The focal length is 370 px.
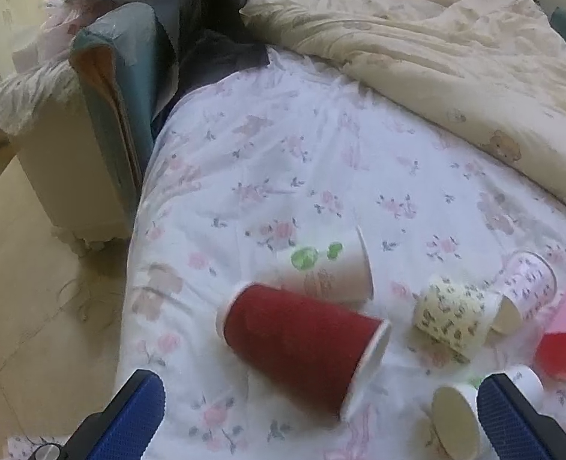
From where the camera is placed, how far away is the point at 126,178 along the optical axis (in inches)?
20.73

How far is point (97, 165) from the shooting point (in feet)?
2.38

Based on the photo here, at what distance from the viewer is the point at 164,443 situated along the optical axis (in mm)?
244

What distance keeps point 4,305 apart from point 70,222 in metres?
0.39

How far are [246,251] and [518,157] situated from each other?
43.2 cm

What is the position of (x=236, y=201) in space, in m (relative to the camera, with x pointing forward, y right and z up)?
(0.445, -0.056, 0.035)

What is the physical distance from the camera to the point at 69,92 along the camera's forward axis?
23.30 inches

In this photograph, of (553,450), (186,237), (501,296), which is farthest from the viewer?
(186,237)

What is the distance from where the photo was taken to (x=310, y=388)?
24.5 centimetres

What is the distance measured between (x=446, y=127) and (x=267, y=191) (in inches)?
13.58

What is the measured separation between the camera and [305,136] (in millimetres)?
548

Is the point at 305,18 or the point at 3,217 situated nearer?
the point at 305,18

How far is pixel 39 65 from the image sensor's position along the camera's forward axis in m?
0.62

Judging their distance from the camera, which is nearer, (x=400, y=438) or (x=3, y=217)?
(x=400, y=438)

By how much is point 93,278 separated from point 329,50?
33.66 inches

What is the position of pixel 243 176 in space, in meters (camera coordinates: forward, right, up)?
(0.476, -0.052, 0.069)

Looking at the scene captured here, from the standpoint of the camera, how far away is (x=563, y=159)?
1.407ft
